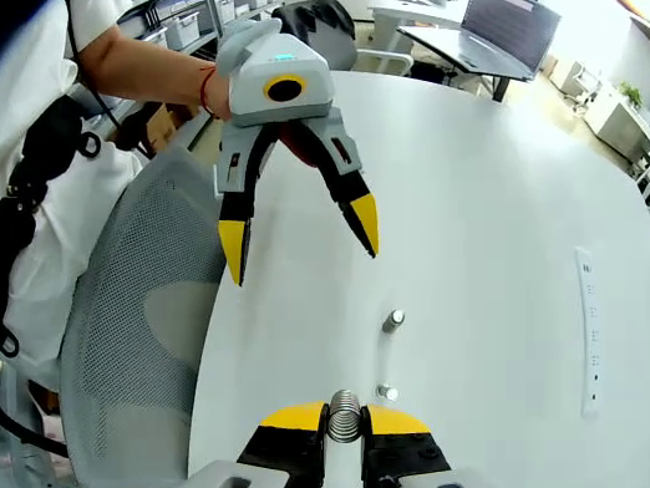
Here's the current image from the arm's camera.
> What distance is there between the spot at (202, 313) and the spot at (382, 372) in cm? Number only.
25.1
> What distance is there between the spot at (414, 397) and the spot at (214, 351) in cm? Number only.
24.4
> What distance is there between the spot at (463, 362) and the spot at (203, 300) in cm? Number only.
35.0
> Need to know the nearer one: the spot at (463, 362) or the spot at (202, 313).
spot at (463, 362)
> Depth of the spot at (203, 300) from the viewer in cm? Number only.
33.6
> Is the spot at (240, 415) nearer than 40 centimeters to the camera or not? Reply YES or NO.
YES
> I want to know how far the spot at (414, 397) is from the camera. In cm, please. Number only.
24.7
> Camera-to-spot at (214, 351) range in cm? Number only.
28.5
